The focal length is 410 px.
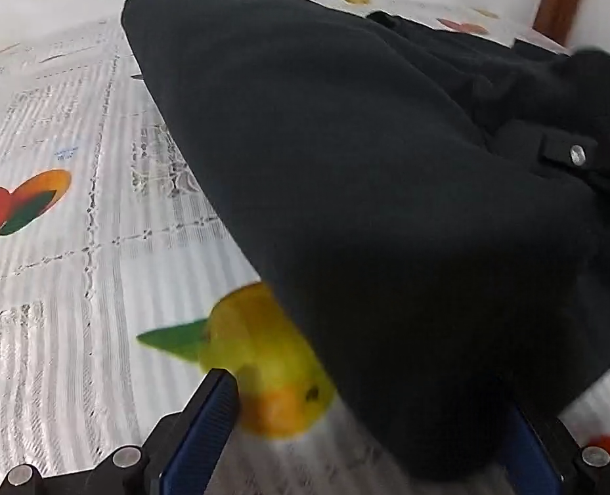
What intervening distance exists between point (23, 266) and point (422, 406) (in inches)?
6.85

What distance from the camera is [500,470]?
10.3cm

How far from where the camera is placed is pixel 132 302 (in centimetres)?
14.5

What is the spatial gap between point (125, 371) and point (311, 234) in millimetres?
81

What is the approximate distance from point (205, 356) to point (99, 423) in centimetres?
4.5

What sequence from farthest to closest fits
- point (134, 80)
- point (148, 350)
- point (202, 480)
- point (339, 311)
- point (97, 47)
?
1. point (97, 47)
2. point (134, 80)
3. point (148, 350)
4. point (339, 311)
5. point (202, 480)

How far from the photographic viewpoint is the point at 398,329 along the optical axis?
9.6cm

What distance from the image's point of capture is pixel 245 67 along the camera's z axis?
0.494 feet

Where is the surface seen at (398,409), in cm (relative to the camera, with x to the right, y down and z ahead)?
(2.3, 4.1, 9.6)

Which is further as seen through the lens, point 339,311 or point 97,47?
point 97,47

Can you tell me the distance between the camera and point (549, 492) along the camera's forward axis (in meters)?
0.058

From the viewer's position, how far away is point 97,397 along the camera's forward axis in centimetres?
11.9

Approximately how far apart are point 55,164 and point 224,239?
0.131 m

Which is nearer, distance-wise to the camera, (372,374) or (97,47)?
(372,374)

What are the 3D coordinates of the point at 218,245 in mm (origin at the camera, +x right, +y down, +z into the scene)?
(-36, -1, 165)

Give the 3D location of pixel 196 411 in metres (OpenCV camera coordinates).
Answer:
(-0.027, 0.039, 0.091)

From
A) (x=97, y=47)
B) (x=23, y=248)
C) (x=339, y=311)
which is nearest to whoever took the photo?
(x=339, y=311)

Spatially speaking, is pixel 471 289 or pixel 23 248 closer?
pixel 471 289

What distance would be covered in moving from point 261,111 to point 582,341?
14.7 cm

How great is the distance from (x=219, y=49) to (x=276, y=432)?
0.505 ft

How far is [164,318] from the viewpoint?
141mm

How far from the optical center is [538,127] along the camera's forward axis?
12.9 cm

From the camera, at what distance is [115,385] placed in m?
0.123
